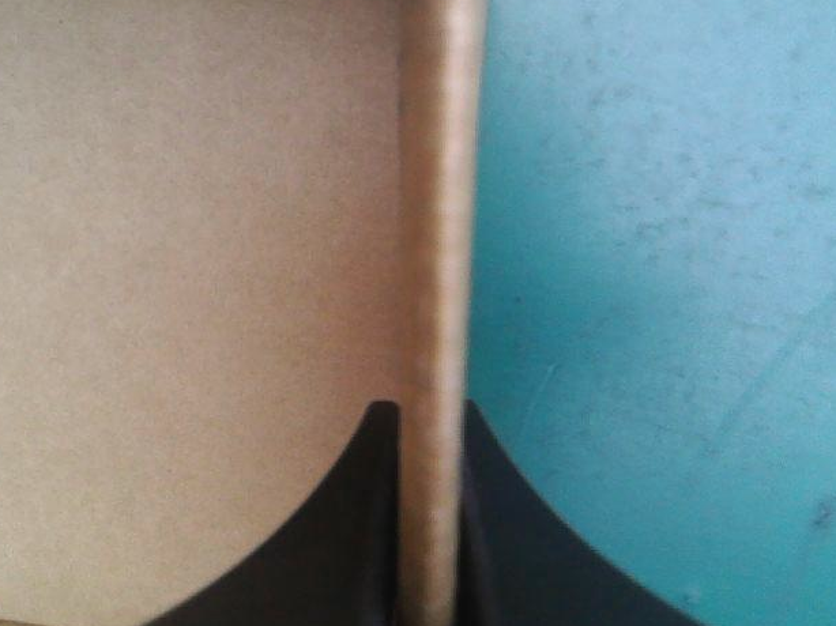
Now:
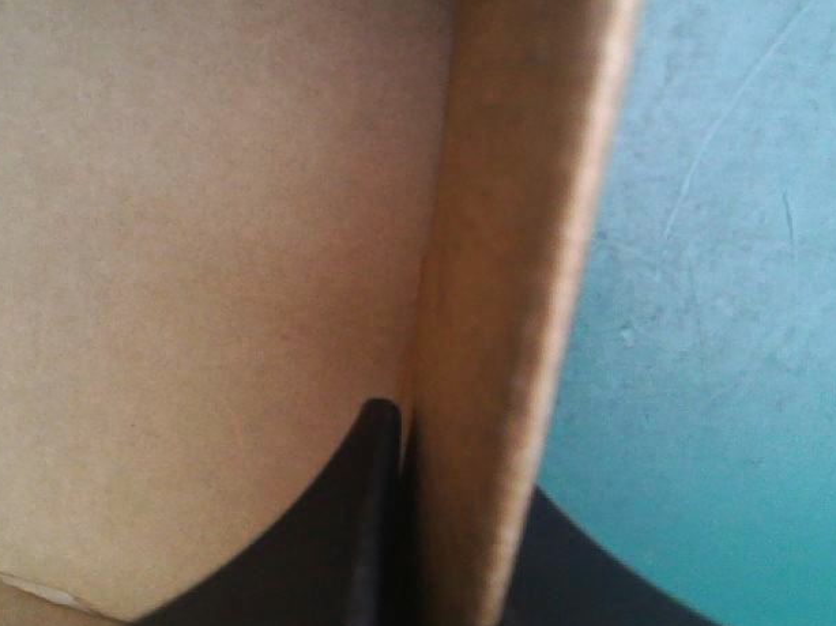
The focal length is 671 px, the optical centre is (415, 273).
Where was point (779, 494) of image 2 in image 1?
out of view
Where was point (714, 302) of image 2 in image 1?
hidden
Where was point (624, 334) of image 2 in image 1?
hidden
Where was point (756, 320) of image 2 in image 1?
hidden
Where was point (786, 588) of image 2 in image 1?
out of view
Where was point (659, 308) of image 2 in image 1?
hidden
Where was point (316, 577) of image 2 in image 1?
on the gripper
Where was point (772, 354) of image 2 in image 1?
hidden
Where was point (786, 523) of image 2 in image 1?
out of view
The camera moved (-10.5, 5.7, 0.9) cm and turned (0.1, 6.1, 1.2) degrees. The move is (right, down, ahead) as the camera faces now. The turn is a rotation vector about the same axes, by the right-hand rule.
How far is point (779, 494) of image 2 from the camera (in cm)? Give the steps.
Same point in image 1: out of view, so can't triangulate
Estimated depth ≈ 17.3 cm
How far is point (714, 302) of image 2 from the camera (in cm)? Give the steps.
Same point in image 1: hidden, so can't triangulate
Estimated depth ≈ 16.3 cm
